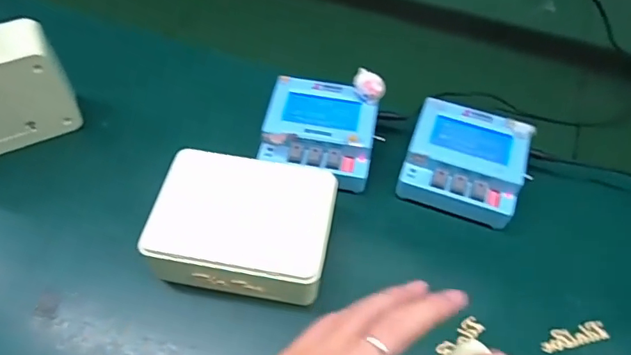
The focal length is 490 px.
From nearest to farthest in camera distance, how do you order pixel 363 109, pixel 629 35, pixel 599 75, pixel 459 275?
1. pixel 459 275
2. pixel 363 109
3. pixel 599 75
4. pixel 629 35

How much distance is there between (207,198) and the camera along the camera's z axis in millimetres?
402

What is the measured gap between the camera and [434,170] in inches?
17.52

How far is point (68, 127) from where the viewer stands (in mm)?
503

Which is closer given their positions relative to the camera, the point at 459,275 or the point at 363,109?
the point at 459,275

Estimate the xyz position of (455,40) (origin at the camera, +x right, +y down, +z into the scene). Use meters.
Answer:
(0.207, -0.202, 0.721)

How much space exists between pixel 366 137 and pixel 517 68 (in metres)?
0.333

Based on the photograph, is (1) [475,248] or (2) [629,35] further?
(2) [629,35]

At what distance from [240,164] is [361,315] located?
205 mm

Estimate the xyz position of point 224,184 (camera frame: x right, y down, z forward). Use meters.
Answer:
(-0.077, 0.006, 0.411)

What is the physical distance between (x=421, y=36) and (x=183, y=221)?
502 mm

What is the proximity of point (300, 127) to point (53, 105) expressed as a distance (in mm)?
248

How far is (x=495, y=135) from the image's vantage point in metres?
0.457

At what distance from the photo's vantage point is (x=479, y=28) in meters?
0.725

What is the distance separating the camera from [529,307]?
15.85 inches

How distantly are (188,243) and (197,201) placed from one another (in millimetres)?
37

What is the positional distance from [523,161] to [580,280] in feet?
0.364

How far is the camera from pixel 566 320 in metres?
0.398

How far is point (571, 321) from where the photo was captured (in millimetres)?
397

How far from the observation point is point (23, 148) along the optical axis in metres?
0.486

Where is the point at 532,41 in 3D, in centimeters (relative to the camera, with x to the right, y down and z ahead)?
(30.4, -19.1, 68.4)

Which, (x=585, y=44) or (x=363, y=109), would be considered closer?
(x=363, y=109)

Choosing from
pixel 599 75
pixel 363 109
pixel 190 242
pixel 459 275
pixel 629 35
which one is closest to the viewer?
pixel 190 242
